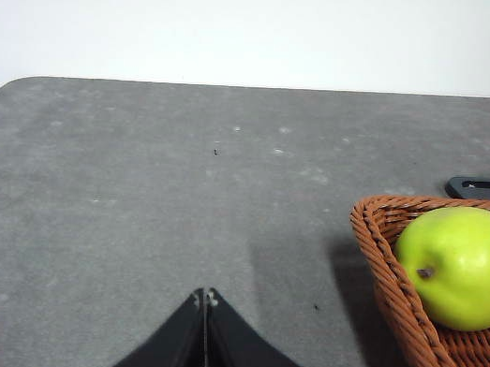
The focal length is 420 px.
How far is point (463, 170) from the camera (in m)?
0.497
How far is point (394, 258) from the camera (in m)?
0.241
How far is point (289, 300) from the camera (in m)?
0.303
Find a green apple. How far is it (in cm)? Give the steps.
Location: (447, 249)
Endpoints: (446, 208), (446, 326)
Size in the image = 326 - 208 = 118 px
True size ≈ 7.0 cm
Depth = focal length × true size / size in the image = 420 × 7.0 / 118 = 24.9 cm
